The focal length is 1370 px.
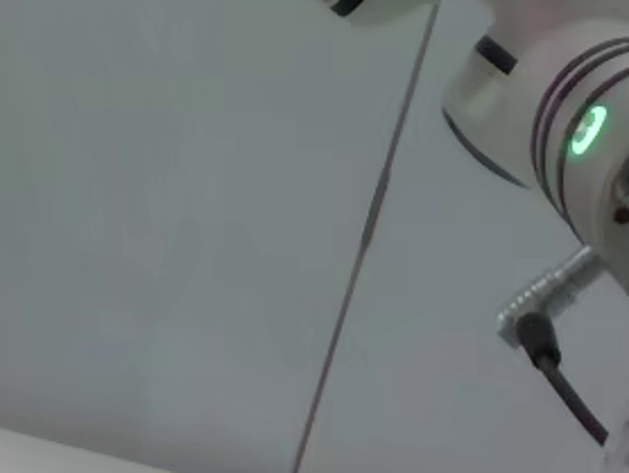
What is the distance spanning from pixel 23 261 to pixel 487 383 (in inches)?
11.17

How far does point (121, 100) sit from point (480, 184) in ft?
0.70

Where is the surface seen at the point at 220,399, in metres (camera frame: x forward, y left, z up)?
(0.811, 0.056, -0.096)

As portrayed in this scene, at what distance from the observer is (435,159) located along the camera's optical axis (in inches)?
31.44

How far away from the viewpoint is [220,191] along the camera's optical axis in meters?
0.79

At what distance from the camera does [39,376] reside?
31.29 inches

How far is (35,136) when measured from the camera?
768 mm

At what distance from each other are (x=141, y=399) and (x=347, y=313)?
13.1 centimetres

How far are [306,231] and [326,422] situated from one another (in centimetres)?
11.6

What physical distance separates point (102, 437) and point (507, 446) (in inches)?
9.55

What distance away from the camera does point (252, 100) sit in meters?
0.78

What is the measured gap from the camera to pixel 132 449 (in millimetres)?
810

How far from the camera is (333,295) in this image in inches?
31.76

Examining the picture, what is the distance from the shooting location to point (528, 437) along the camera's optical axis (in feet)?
2.75

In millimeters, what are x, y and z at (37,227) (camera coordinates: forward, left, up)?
(778, 159, 5)

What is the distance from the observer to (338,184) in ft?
2.61

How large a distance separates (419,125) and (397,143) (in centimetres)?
1.7

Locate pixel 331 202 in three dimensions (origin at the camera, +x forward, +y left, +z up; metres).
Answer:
(0.796, -0.010, 0.020)
